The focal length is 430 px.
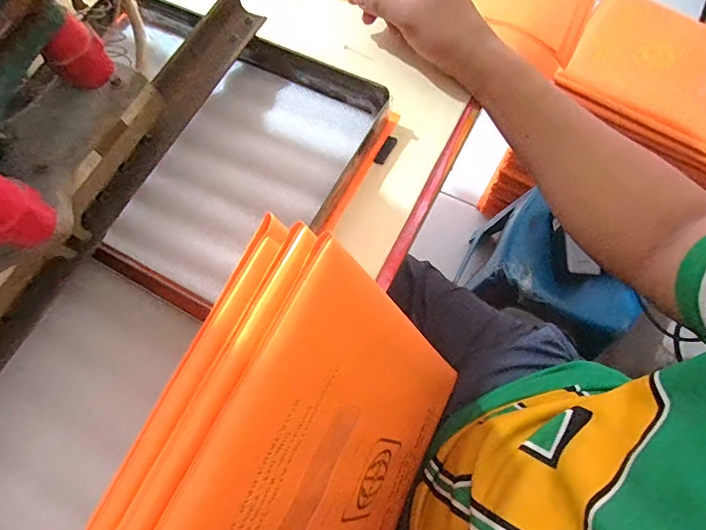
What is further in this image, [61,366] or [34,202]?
[61,366]

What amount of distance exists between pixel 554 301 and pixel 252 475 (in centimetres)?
64.5

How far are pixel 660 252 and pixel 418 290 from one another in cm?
24.1

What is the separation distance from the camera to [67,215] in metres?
0.282

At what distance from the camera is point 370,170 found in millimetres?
410

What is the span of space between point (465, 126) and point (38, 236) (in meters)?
0.369

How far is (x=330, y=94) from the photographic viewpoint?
431 millimetres

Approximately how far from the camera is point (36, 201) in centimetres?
25.8

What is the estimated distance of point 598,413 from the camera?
31.4cm

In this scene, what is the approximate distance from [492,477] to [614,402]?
0.109 metres

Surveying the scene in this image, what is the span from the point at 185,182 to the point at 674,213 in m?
0.432

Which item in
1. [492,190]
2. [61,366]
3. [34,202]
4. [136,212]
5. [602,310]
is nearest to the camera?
[34,202]

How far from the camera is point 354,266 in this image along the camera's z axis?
0.233m

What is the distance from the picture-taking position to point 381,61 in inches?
17.59

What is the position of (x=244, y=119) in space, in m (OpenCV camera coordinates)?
(-0.109, -0.146, 0.430)

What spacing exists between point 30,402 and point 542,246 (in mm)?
702

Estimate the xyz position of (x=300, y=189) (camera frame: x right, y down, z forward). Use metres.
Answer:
(-0.049, -0.070, 0.400)

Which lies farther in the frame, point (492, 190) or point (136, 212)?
point (492, 190)

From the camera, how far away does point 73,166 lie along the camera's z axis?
0.295 meters

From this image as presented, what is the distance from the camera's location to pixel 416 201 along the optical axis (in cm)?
40.0

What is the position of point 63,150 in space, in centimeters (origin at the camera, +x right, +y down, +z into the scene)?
(-19.7, -7.8, 29.1)

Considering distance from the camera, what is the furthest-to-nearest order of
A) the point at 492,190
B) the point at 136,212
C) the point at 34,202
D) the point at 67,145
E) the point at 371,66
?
the point at 492,190, the point at 371,66, the point at 136,212, the point at 67,145, the point at 34,202

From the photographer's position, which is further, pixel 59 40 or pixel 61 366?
pixel 61 366
